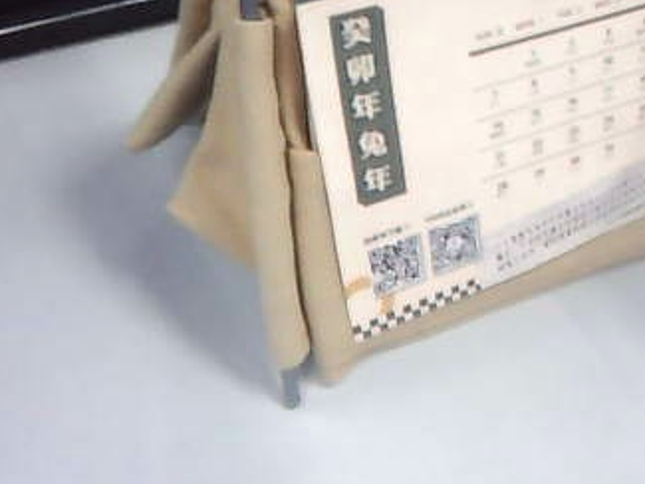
Of the two, point 644,16 and point 94,28, the farther is point 94,28.
From where the picture was taken, point 380,143 is about 26.2 cm away.
Point 253,405 and point 167,82 sit about 10.4 cm from each other.
Point 205,100 sits 28.3 cm from the camera.
